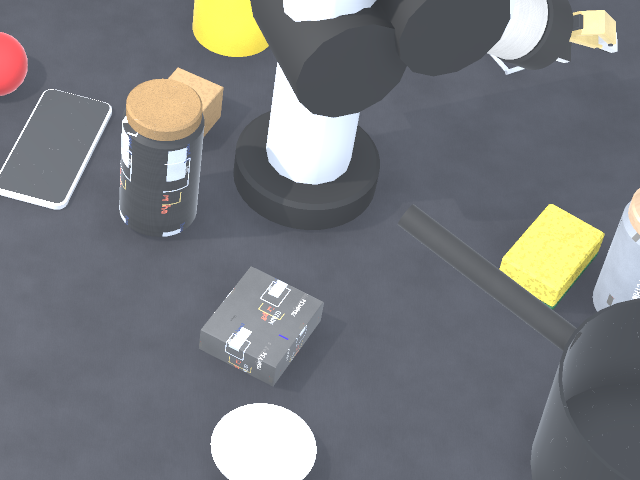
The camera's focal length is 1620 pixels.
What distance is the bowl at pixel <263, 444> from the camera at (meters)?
1.32 metres
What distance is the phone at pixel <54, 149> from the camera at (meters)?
1.51 metres
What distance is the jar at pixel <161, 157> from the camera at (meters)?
1.38 metres
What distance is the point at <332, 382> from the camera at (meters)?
1.38 metres
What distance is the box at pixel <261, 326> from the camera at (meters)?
1.37 metres
